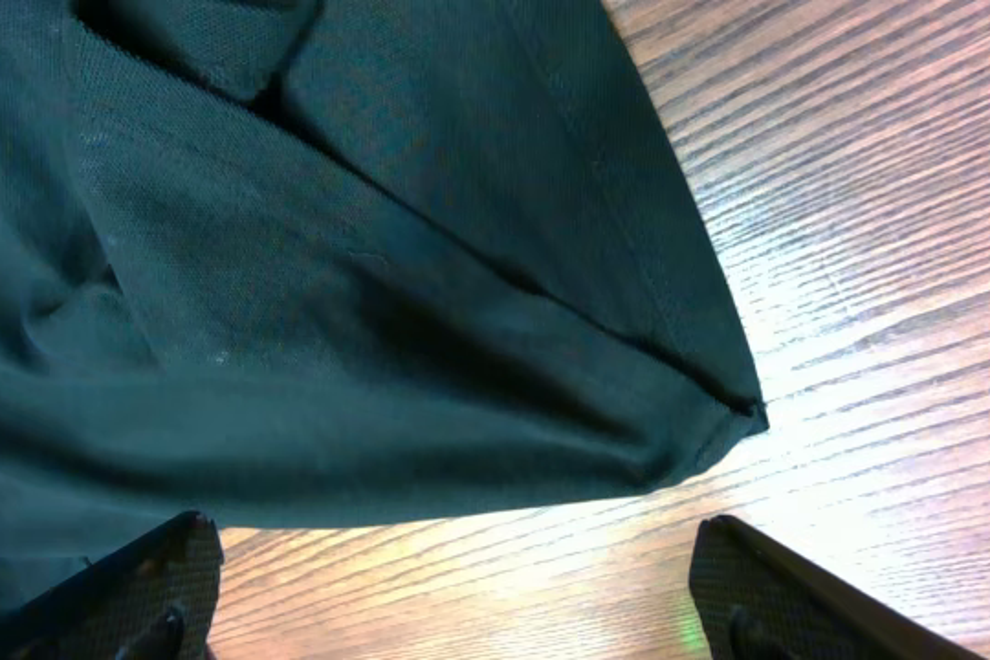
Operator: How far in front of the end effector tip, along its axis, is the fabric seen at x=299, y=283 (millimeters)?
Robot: 102 mm.
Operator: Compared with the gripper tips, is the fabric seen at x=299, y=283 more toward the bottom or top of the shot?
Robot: Top.
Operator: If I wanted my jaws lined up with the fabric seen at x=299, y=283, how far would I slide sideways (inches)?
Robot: Left 1.9 in.
